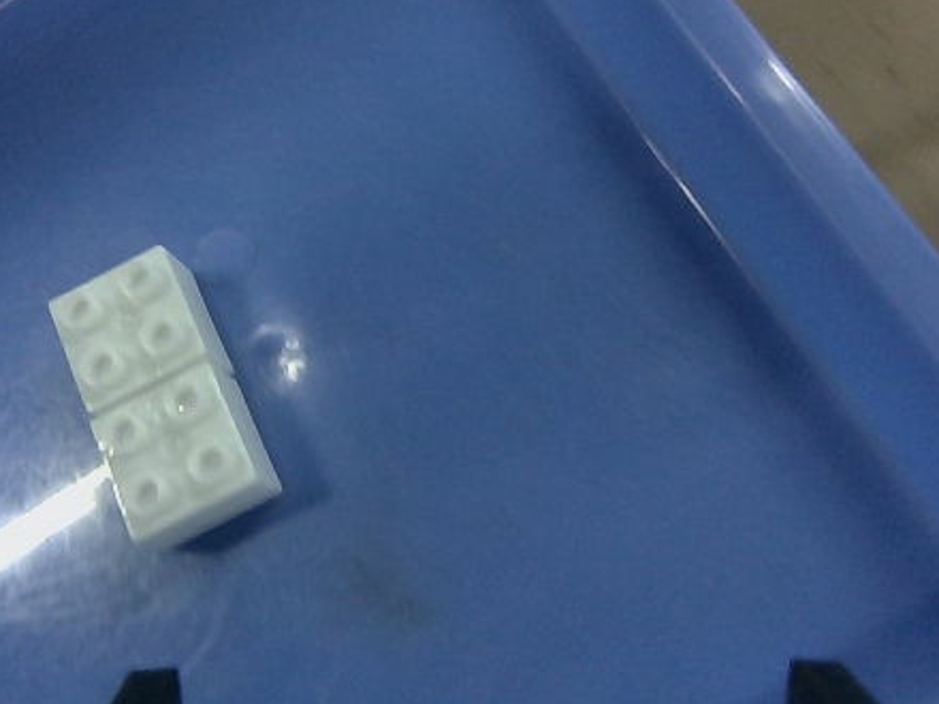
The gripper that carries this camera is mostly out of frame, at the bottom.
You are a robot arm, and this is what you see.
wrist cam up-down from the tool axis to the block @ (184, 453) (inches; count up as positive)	+1.0
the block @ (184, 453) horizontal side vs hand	left
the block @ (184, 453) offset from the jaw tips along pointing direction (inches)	2.6
